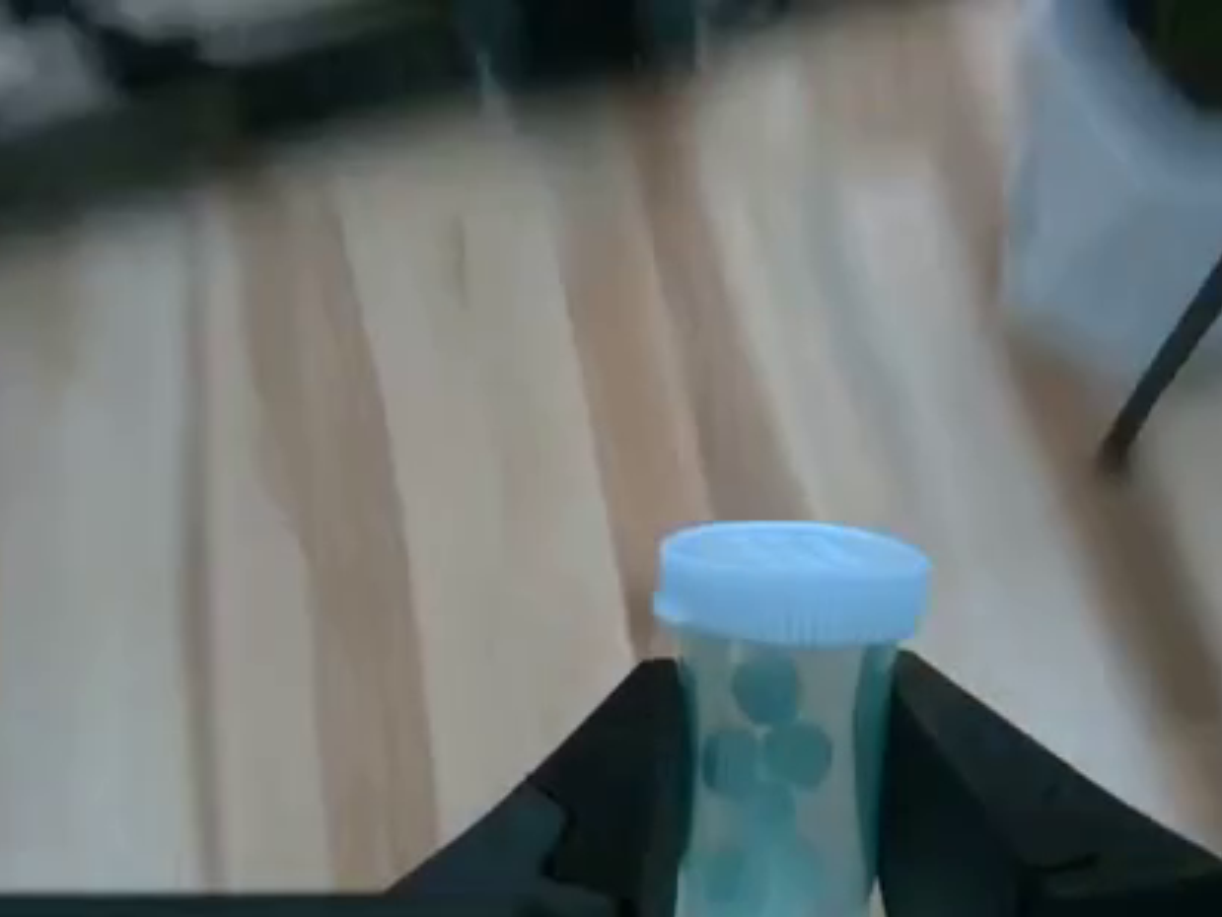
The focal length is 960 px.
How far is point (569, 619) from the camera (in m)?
0.387
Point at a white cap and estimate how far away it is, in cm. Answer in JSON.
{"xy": [767, 581], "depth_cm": 9.5}
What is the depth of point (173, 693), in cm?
40.1
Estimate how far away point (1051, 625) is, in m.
0.359
